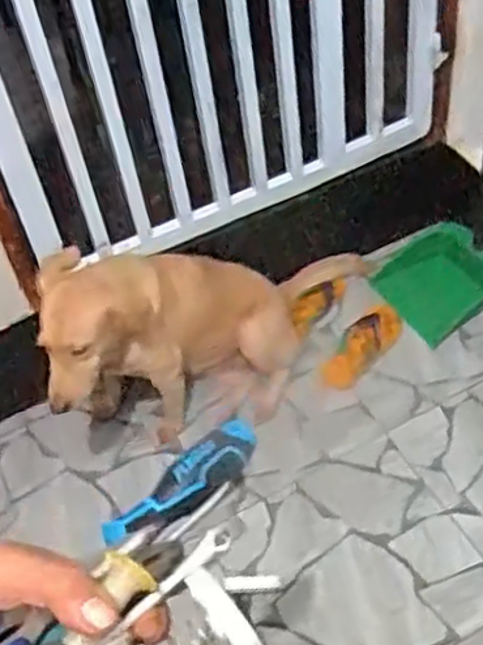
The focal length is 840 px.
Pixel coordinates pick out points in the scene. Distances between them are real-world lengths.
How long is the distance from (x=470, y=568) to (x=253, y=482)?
42.7 centimetres

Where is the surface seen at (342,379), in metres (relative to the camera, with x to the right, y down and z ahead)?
(0.214, 0.120, 1.751)

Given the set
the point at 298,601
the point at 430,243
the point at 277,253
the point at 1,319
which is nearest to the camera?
the point at 298,601

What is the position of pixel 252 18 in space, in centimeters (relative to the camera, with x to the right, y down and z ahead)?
(2.1, -54.1, 149.4)

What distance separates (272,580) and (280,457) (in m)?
0.272

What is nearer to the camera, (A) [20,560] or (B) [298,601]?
(A) [20,560]

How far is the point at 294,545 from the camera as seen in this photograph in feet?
4.948

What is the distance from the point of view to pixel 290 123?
1656 millimetres

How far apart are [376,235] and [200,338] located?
0.600 meters

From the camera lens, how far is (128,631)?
44.7 cm

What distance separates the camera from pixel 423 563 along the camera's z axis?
1464 mm

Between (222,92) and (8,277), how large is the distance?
1.744 ft

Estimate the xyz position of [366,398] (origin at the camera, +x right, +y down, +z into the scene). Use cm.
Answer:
(25.7, 15.7, 170.7)

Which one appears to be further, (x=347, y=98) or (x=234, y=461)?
(x=347, y=98)

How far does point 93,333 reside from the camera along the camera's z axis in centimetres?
127.1

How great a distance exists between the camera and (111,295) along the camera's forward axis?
128.4 centimetres

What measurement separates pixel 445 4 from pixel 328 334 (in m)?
0.722

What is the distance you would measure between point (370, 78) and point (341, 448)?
2.442 feet

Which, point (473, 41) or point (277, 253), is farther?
point (277, 253)

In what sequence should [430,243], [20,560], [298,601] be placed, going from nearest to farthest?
[20,560] < [298,601] < [430,243]

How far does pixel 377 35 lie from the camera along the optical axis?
160.9cm

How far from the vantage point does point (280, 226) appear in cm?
199.1

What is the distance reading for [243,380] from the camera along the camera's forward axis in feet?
5.844
